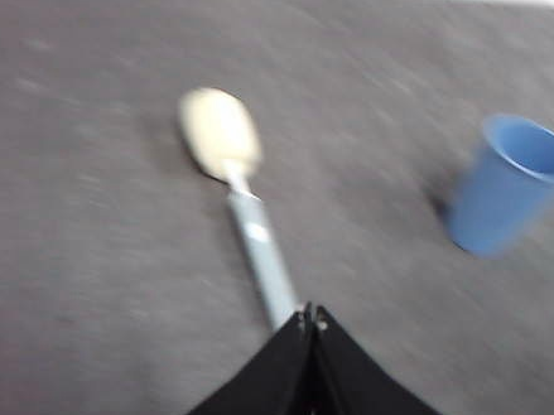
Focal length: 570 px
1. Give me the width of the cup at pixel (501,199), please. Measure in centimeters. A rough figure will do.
Somewhere near 7 cm.
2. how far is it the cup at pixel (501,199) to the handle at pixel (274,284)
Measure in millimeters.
Somewhere around 202 mm.
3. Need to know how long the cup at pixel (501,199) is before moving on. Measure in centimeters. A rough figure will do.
That's around 12 cm.
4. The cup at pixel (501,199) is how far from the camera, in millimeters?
It's roughly 470 mm from the lens.
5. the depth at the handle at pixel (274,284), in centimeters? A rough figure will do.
The handle at pixel (274,284) sits about 41 cm away.
